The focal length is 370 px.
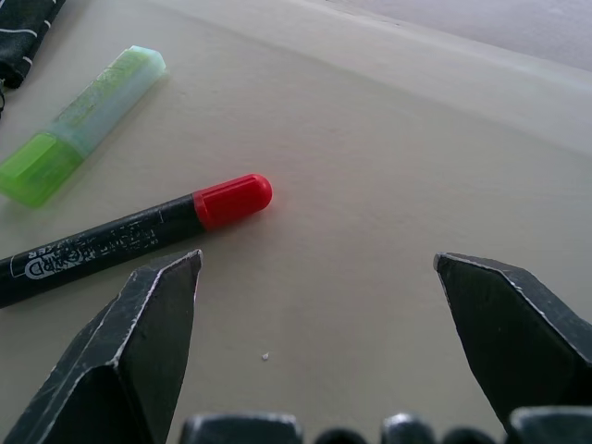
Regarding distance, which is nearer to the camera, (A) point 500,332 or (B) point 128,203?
(A) point 500,332

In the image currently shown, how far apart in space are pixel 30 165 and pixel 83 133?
0.096 feet

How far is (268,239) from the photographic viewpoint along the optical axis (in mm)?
159

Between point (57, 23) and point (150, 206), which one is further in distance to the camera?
point (57, 23)

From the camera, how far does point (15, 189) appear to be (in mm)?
168

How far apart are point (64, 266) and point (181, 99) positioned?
109 mm

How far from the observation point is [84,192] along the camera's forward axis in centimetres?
17.9

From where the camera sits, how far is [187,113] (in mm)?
200

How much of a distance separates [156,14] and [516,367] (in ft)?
0.912

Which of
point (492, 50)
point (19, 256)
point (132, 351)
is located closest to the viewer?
point (132, 351)

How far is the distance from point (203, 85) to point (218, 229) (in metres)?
0.096

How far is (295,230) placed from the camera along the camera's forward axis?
0.160 metres

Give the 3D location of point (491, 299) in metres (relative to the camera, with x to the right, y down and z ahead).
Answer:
(0.042, 0.016, 0.076)

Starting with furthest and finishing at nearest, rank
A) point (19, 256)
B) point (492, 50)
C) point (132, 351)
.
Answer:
point (492, 50)
point (19, 256)
point (132, 351)

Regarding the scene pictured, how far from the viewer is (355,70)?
0.205 metres

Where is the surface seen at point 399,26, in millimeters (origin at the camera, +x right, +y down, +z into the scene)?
(65, -118, 220)

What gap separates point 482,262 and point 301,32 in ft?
0.633

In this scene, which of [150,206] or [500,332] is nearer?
[500,332]

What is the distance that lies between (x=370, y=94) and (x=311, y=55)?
0.152ft

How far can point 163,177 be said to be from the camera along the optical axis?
0.180 meters

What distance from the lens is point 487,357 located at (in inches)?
3.02

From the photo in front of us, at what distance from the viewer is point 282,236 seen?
0.159 metres

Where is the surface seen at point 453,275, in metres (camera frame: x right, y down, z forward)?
(0.042, 0.014, 0.093)
